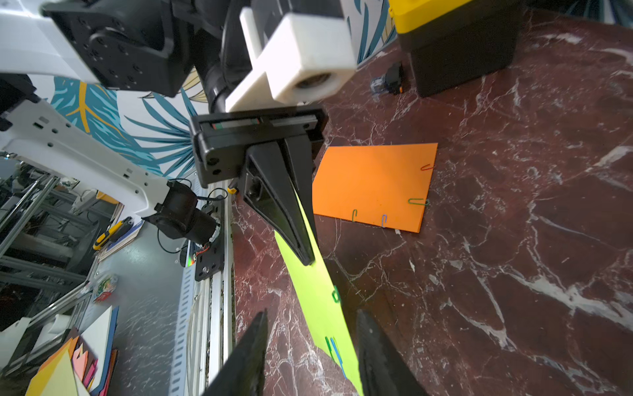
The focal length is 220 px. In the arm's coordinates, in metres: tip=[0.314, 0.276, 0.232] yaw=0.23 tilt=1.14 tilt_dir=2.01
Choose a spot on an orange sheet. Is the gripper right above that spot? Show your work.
Orange sheet: at (373, 185)
Where the gripper would land: (350, 337)
Gap right in the image ≈ 0.016 m
Gap up in the image ≈ 0.223 m
Image right, in the arm's axes = (cos(yaw), sin(yaw)) = (cos(0.23), sin(0.23)) = (0.974, 0.228)
Image up, in the arm's axes = (-sin(yaw), cos(yaw)) = (-0.228, 0.974)
Move = gap right × image right + gap up × image up = 0.016 × (0.974, 0.228) + 0.223 × (-0.228, 0.974) = (-0.035, 0.221) m
New position = tip + move = (0.314, 0.276) + (-0.035, 0.221) = (0.279, 0.497) m
Distance to move = √((-0.035)² + 0.221²) = 0.224 m
Lined up (within 0.02 m)? 0.224 ≥ 0.02, so no
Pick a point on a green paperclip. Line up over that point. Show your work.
Green paperclip: at (336, 294)
Where the gripper would land: (350, 337)
Gap right in the image ≈ -0.002 m
Gap up in the image ≈ 0.020 m
Image right, in the arm's axes = (cos(yaw), sin(yaw)) = (cos(0.23), sin(0.23)) = (0.974, 0.228)
Image up, in the arm's axes = (-sin(yaw), cos(yaw)) = (-0.228, 0.974)
Move = gap right × image right + gap up × image up = -0.002 × (0.974, 0.228) + 0.020 × (-0.228, 0.974) = (-0.007, 0.019) m
New position = tip + move = (0.314, 0.276) + (-0.007, 0.019) = (0.307, 0.295) m
Distance to move = √((-0.007)² + 0.019²) = 0.02025 m
Lined up before moving (within 0.02 m)? 0.02025 ≥ 0.02, so no
